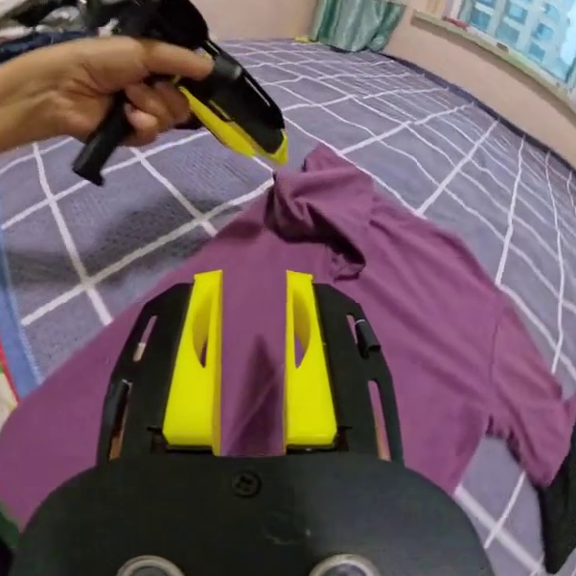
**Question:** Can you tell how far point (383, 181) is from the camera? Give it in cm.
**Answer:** Maybe 45.6 centimeters.

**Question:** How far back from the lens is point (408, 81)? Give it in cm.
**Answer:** That's 105.0 centimeters.

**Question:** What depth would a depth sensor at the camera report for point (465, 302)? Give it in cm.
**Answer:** Close to 34.9 centimeters.

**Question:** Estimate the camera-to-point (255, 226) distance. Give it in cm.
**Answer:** 32.5 centimeters, roughly.

